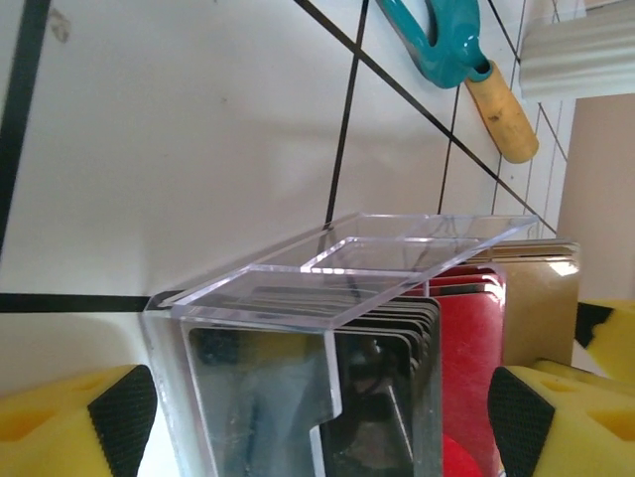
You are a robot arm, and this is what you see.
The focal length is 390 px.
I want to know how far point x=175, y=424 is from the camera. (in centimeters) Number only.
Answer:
10.7
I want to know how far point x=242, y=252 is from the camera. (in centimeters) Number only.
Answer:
12.0
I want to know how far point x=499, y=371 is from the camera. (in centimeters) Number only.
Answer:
8.9
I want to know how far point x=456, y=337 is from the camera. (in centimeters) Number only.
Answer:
11.7
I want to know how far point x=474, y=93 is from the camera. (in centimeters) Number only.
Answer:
23.7
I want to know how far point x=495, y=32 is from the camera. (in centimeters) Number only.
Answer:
26.6
